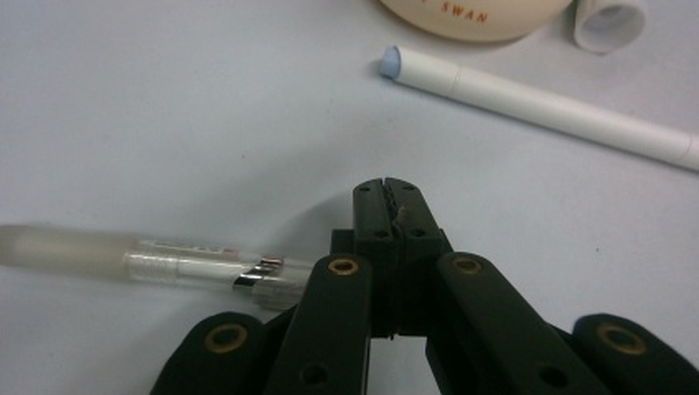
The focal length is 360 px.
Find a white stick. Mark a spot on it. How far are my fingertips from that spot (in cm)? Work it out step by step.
Where the fingertips would meet: at (380, 222), depth ~ 11.4 cm
White stick: at (534, 102), depth ~ 13.4 cm
Ahead = object depth - fingertip depth = 13.4 - 11.4 = 2.0 cm
Right of the fingertips ~ 6.0 cm
Down from the fingertips ~ -4.4 cm
Straight-line distance = sqrt(ahead**2 + right**2 + down**2) = sqrt(2.0**2 + 6.0**2 + (-4.4)**2) = 7.7 cm
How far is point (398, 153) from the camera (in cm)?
13.2
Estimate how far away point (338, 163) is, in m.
0.128
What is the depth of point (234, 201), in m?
0.119
